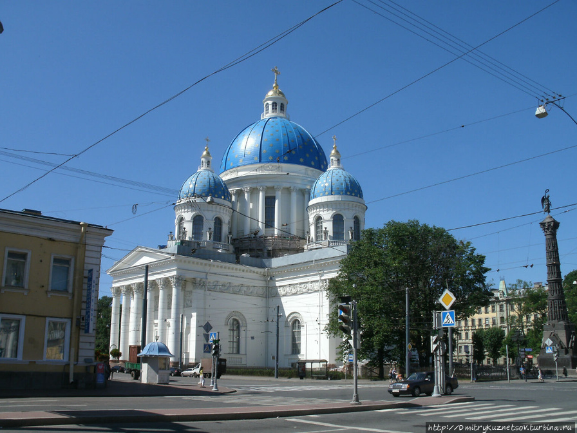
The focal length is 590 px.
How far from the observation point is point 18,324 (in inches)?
1054

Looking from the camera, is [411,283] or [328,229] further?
[328,229]

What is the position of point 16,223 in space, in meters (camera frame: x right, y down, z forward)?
(-12.58, 0.31, 27.17)

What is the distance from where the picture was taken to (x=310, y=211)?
64.6 m

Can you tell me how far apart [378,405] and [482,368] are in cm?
3513

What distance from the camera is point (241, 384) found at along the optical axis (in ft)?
122

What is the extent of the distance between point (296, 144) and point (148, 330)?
27.1m

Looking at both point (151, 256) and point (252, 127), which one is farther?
point (252, 127)

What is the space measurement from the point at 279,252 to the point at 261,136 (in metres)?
14.4

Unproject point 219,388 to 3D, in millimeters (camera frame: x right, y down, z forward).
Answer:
(-3636, 9132, 31155)

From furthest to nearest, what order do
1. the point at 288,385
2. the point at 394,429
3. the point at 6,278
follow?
1. the point at 288,385
2. the point at 6,278
3. the point at 394,429

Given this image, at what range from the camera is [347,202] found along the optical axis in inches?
2468

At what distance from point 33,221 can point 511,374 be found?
43020 millimetres

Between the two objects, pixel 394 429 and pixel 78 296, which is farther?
pixel 78 296

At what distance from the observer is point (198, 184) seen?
6468 centimetres

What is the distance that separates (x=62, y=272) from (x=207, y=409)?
14.0 metres

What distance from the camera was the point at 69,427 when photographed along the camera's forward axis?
13.7 m

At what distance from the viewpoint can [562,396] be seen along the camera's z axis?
2491cm

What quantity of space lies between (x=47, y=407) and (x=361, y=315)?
30.1 metres

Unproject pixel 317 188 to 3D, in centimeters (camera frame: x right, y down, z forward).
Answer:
(322, -308, 6463)

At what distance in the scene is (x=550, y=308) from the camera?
5458 cm

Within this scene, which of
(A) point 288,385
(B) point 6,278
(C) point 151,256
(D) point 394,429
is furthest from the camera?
(C) point 151,256

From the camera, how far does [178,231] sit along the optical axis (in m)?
64.5
